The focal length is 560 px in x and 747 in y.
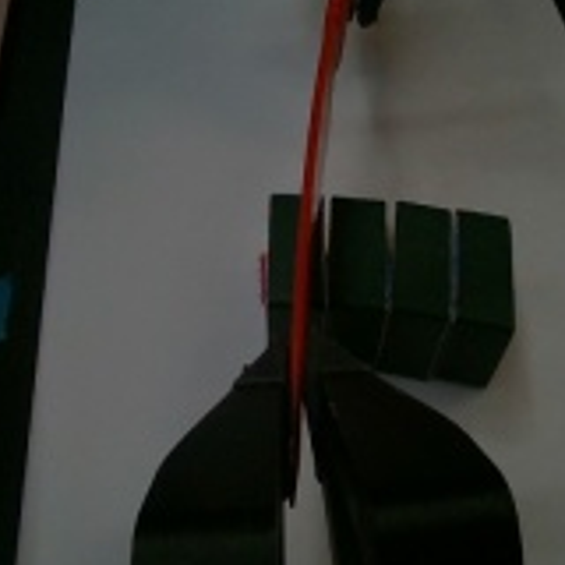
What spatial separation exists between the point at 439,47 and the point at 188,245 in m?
0.155

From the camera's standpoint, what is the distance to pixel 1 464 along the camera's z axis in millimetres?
205

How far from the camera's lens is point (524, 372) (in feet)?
0.722

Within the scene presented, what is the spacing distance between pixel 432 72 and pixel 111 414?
0.652ft

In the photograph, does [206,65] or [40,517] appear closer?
[40,517]

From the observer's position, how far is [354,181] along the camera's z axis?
256mm

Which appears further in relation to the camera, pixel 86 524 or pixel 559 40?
pixel 559 40

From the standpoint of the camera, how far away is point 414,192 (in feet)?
0.832

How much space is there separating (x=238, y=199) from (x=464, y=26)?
14.7 cm

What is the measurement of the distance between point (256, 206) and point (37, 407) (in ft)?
0.360

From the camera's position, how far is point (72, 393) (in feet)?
0.708

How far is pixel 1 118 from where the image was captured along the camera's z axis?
27.0cm

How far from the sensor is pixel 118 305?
23.1 centimetres

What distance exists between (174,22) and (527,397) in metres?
0.222

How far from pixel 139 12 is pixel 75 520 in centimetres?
20.2

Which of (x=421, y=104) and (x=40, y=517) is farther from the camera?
(x=421, y=104)

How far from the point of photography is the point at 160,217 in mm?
248

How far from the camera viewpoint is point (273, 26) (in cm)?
29.5

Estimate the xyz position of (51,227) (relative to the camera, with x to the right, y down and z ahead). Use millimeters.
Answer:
(-103, -18, 245)

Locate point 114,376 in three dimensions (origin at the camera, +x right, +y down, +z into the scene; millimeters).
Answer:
(-66, 28, 219)

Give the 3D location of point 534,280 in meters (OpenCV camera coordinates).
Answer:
(0.108, -0.001, 0.236)
